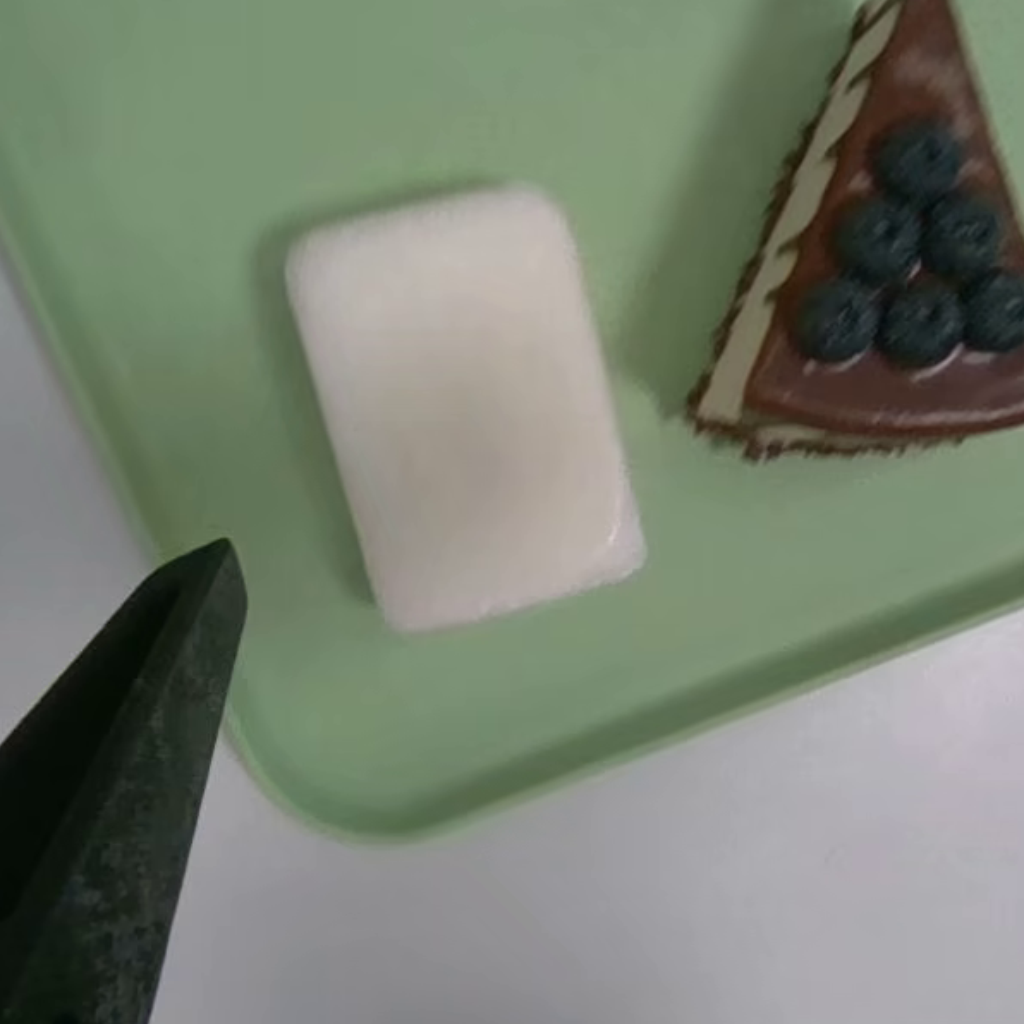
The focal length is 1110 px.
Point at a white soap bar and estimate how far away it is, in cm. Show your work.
Position in the image: (435, 286)
Edge pixels: (414, 205), (521, 607)
Apparent size = √((521 - 414)² + (607 - 205)²) = 416 px
Real size ≈ 8.4 cm
Distance = focal length × real size / apparent size = 1110 × 8.4 / 416 = 22.4 cm
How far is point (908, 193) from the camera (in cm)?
20.5
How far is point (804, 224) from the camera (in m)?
0.212
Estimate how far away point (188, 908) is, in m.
0.273
